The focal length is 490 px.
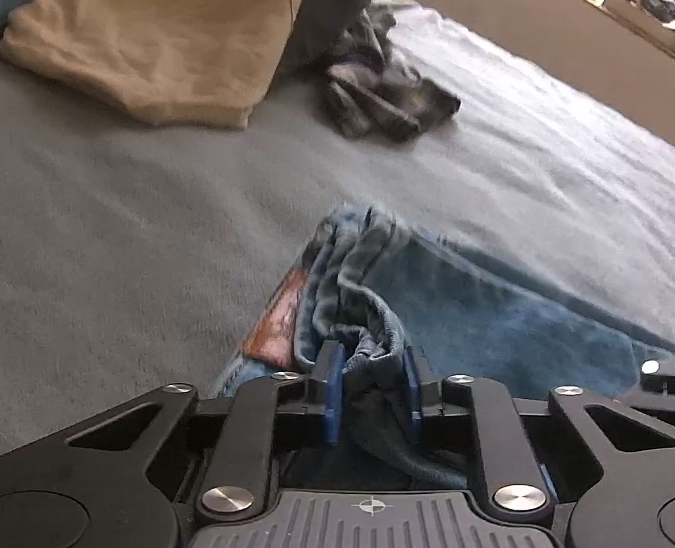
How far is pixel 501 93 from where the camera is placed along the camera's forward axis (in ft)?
1.910

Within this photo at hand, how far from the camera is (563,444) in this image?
81 mm

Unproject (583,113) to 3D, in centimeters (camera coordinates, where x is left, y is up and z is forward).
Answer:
(-37.9, 24.5, 66.8)

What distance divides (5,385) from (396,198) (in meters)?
0.272

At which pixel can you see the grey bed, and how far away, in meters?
[41, 215], 0.234 meters

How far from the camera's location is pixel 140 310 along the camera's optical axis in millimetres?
221

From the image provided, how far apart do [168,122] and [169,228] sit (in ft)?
0.348

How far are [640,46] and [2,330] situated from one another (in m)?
1.641

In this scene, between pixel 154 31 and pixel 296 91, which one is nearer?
pixel 154 31

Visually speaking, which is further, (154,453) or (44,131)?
(44,131)

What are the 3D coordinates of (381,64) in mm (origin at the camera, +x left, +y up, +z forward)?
(-42, 209, 462)

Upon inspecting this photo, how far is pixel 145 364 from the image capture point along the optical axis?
0.203 m

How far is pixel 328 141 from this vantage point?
0.373 meters

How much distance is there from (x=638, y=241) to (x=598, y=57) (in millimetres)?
1163

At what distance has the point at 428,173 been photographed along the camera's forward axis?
0.383 meters

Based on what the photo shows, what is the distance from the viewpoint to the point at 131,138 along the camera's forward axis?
29.9cm

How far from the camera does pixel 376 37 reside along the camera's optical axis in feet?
1.699
